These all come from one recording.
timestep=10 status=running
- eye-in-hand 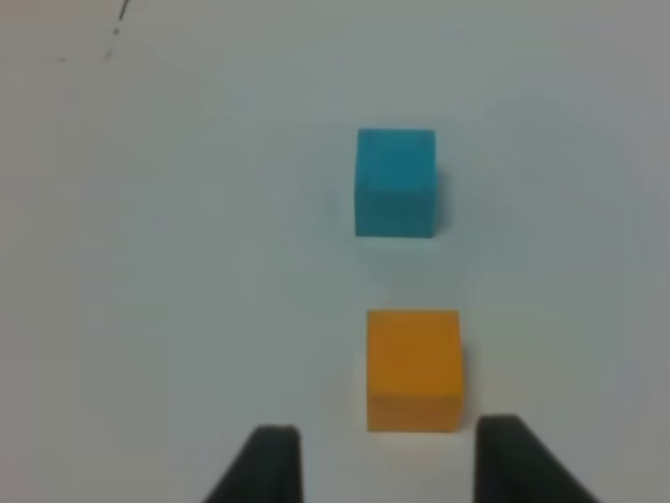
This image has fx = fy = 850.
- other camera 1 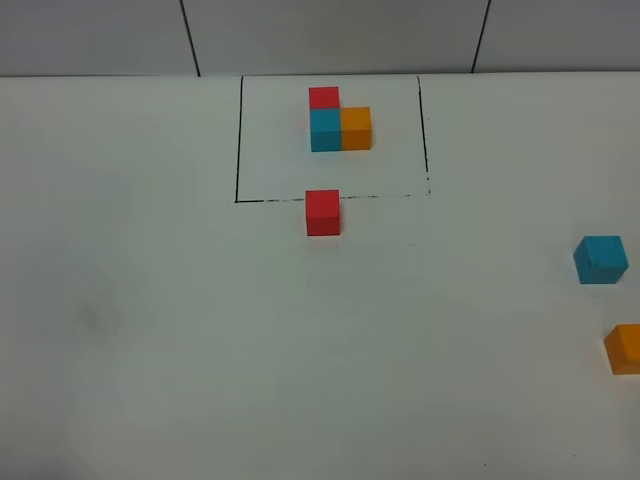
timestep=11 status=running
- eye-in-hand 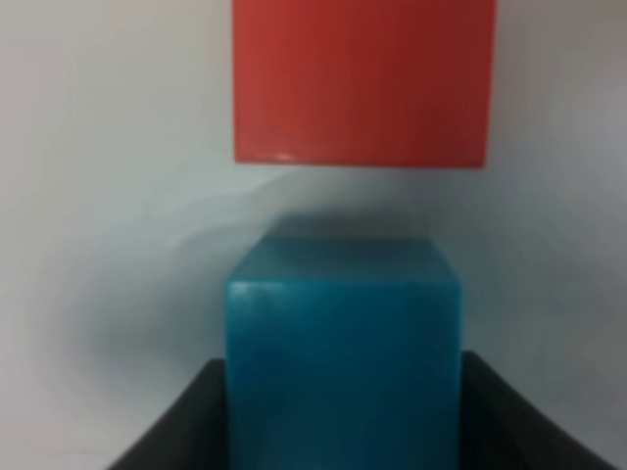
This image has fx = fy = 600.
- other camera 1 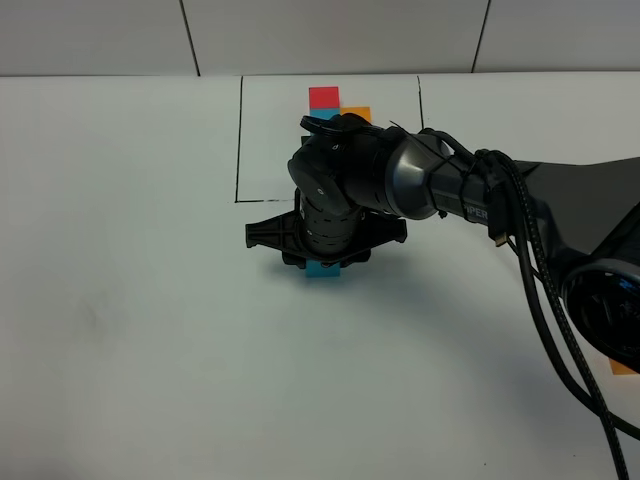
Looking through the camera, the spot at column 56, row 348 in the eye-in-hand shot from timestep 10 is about 40.0 centimeters away.
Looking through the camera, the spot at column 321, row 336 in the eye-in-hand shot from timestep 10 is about 40.6 centimeters away.
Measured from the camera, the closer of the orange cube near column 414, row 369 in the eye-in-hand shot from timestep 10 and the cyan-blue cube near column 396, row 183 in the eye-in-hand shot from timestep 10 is the orange cube.
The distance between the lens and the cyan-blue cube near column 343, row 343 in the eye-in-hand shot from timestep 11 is 10.1 centimeters.
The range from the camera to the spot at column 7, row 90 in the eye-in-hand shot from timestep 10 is 50.5 centimeters.
